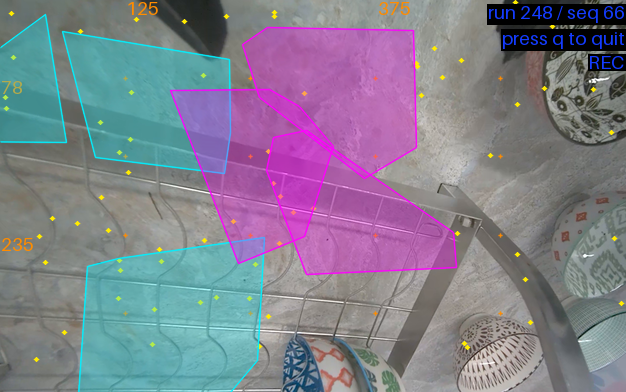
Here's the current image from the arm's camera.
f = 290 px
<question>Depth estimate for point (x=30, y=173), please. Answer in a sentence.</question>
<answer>The depth at point (x=30, y=173) is 24.7 centimeters.</answer>
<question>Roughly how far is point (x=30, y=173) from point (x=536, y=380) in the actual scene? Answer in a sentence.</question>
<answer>Measured in 3D, the distance from point (x=30, y=173) to point (x=536, y=380) is 68.9 centimeters.</answer>
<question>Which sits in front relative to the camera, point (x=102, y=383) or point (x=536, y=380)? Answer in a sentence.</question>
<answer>Weighing point (x=102, y=383) against point (x=536, y=380) for camera distance, the nearer is point (x=102, y=383).</answer>
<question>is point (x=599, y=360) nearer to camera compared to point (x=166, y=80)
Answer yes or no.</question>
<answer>no</answer>
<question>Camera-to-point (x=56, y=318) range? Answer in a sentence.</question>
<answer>The z-distance from the camera to point (x=56, y=318) is 30.3 centimeters.</answer>
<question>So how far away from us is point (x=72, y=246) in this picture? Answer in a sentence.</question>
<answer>Seen from the camera, point (x=72, y=246) lies at a depth of 27.4 centimeters.</answer>
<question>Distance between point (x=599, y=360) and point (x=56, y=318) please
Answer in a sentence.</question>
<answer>The estimated distance from point (x=56, y=318) to point (x=599, y=360) is 63.6 centimeters.</answer>
